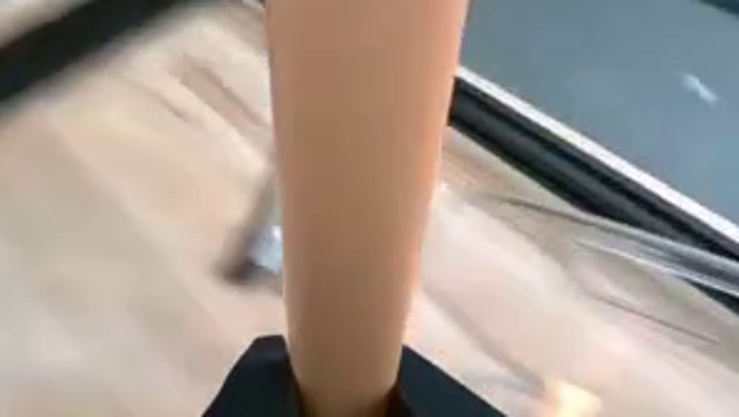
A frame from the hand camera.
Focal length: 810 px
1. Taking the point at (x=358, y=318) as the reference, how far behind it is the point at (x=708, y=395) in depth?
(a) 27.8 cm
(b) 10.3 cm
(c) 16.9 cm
a
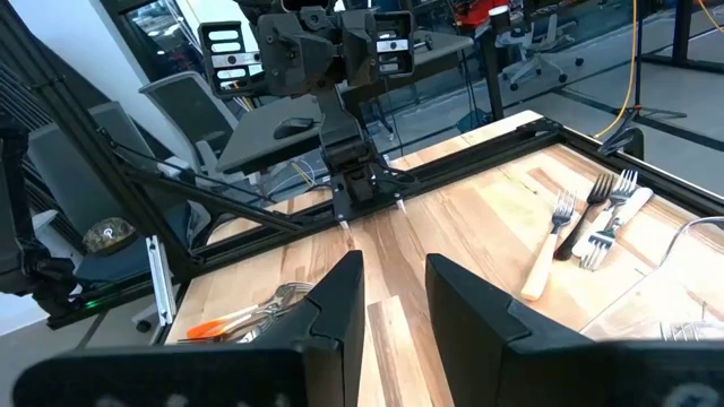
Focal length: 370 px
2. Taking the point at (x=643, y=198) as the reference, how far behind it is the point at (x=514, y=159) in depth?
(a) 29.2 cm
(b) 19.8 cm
b
